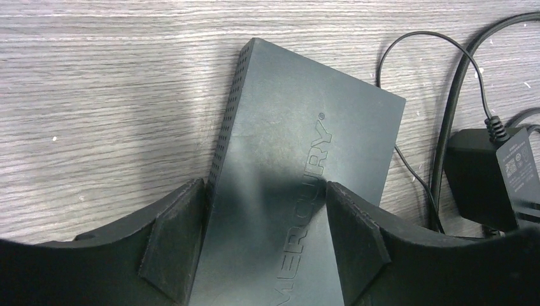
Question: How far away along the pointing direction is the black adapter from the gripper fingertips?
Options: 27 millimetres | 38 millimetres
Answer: 27 millimetres

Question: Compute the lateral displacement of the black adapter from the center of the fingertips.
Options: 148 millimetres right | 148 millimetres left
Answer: 148 millimetres right

